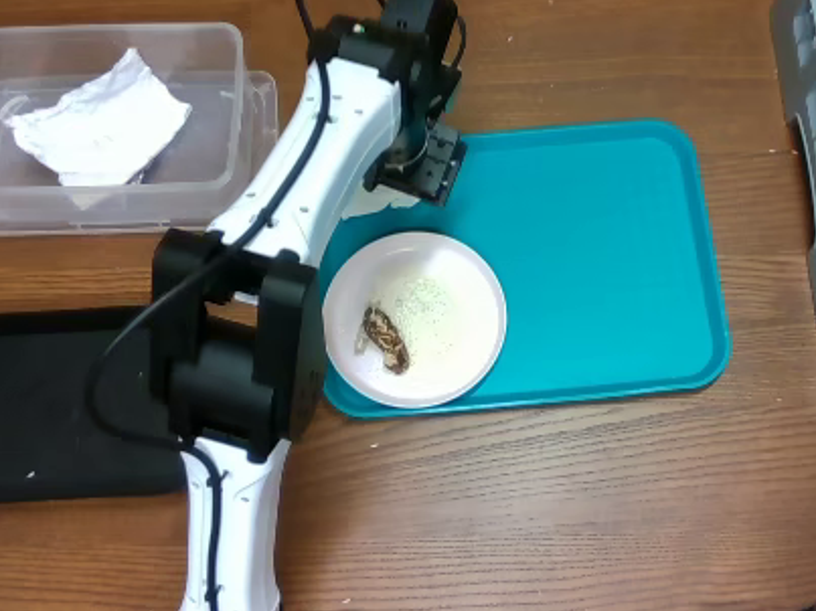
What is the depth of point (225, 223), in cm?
54.0
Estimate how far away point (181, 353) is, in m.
0.543
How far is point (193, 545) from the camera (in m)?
0.623
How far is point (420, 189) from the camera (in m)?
0.828
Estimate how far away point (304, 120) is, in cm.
60.0
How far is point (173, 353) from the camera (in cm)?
54.4
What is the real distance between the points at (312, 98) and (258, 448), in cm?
23.0
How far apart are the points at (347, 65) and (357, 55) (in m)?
0.012
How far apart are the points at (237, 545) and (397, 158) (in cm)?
34.3
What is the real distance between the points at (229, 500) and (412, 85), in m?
0.310
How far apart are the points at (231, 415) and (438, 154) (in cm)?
35.4
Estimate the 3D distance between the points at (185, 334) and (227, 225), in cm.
6.8
